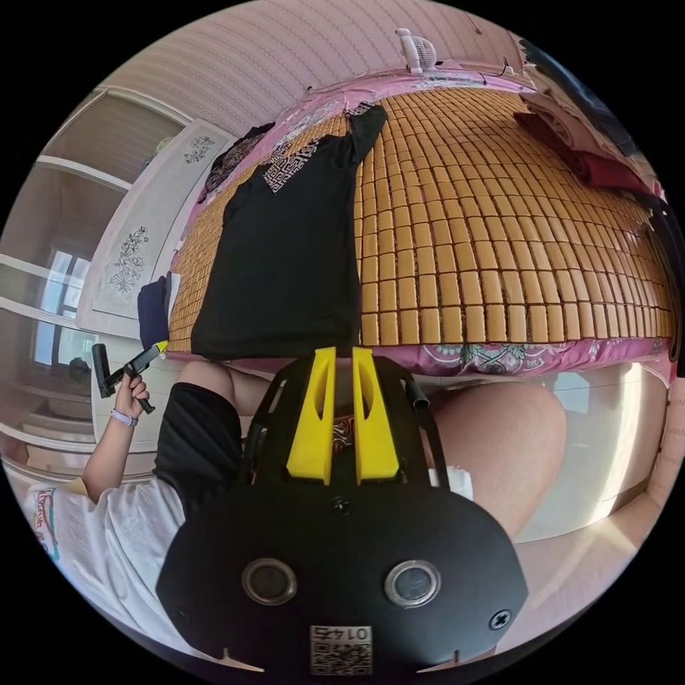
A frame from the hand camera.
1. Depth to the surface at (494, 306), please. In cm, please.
15.3
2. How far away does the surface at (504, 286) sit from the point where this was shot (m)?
0.150
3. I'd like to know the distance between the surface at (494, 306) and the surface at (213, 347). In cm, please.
44.9
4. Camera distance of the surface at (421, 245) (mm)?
194
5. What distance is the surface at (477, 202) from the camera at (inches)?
6.6
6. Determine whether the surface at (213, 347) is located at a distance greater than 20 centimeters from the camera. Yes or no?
yes
